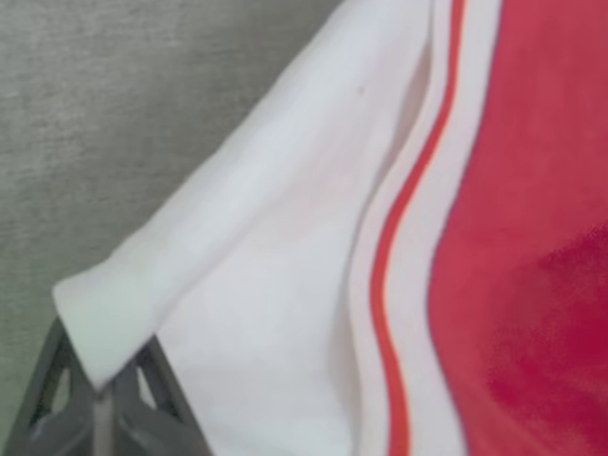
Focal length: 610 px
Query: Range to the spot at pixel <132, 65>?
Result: 149 mm
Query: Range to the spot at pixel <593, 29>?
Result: 173 mm
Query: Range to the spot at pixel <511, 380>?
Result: 160 mm
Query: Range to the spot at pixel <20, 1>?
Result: 139 mm
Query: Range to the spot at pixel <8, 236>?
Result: 126 mm
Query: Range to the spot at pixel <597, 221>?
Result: 174 mm
